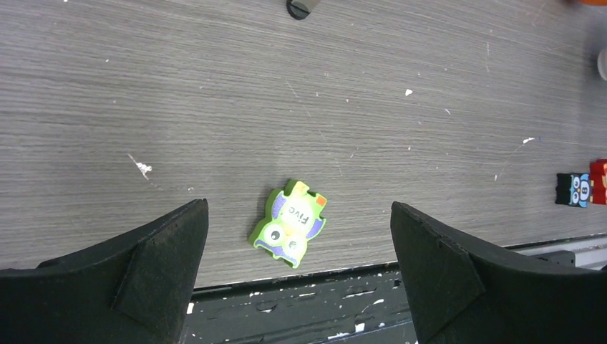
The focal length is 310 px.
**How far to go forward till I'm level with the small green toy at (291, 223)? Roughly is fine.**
approx. 6 centimetres

